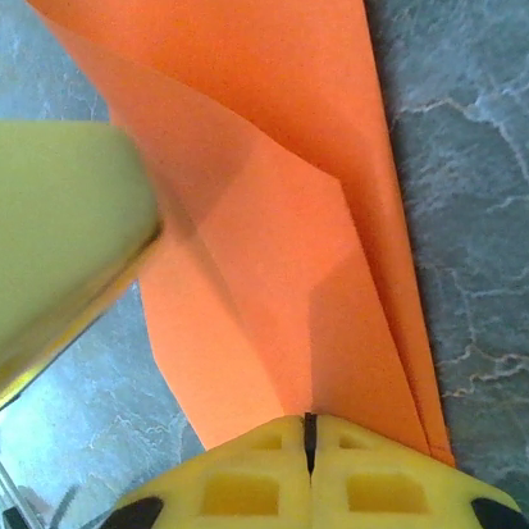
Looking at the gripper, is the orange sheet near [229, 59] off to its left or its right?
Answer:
Left, I think.
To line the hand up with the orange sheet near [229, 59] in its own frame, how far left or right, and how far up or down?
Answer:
The gripper should go 1.6 cm left and 6.5 cm up.
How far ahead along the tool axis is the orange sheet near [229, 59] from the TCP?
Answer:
Estimated 2.8 cm.
